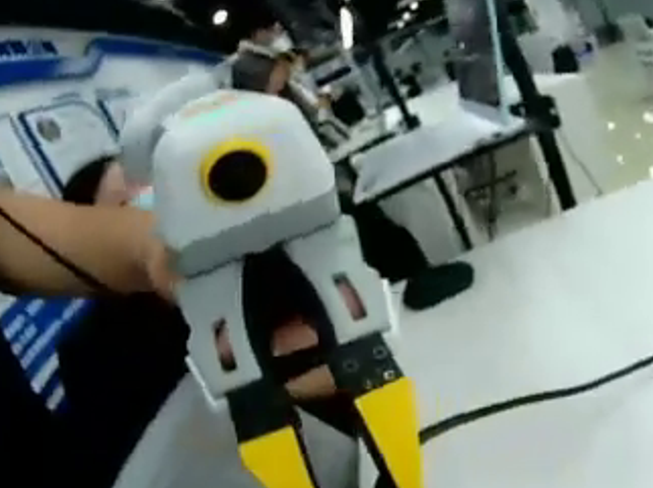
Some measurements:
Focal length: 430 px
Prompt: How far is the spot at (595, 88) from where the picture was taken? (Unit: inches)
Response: Roughly 158 in.

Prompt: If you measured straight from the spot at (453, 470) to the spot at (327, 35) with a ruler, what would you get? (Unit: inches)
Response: Approximately 61 in.

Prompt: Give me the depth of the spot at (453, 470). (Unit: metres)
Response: I'd say 0.29 m.

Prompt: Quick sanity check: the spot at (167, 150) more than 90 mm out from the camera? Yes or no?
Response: Yes.

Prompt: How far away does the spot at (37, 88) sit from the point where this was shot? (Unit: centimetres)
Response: Its depth is about 167 cm.

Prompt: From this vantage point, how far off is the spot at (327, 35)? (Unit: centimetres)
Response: The spot at (327, 35) sits about 148 cm away.

